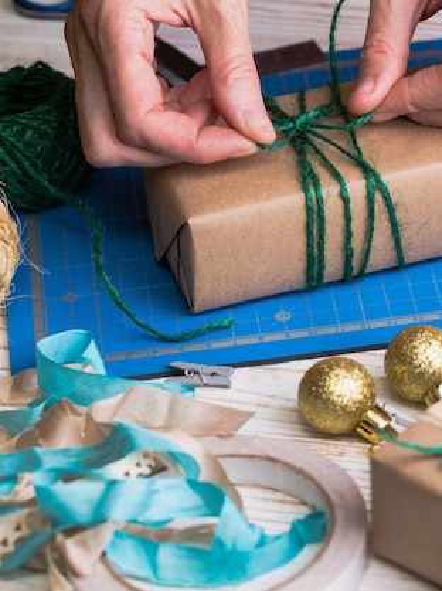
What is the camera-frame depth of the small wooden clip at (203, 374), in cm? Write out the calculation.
Edge pixels: (168, 366), (233, 372)
Physical span across the view: about 2.9 cm
Span in pixels = sqrt((233 - 168)^2 + (372 - 366)^2) = 65 px
Focal length: about 2120 px
Distance = focal length * physical span / span in pixels = 2120 * 2.9 / 65 = 94.6 cm
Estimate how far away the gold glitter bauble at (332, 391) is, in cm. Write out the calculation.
Edge pixels: (297, 395), (376, 395)
Physical span across the view: about 3.3 cm
Span in pixels = 376 - 297 = 79 px
Distance = focal length * physical span / span in pixels = 2120 * 3.3 / 79 = 88.6 cm
